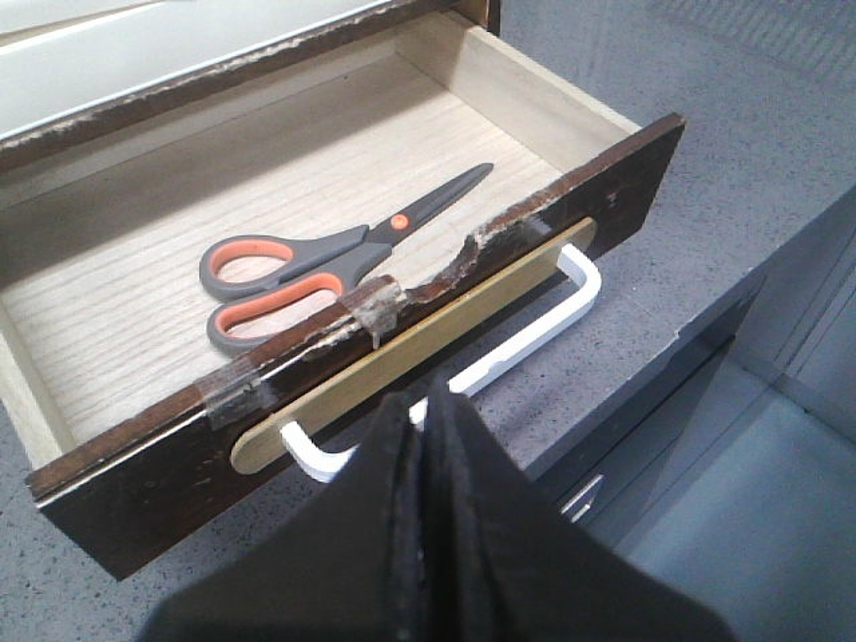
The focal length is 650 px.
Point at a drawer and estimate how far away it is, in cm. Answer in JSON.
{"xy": [304, 137], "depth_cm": 42.3}
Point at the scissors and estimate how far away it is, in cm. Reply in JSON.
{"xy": [335, 261], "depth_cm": 34.2}
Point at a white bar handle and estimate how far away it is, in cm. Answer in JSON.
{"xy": [323, 464], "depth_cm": 24.4}
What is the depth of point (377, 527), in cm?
7.3
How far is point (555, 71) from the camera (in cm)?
68.8
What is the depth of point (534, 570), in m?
0.064
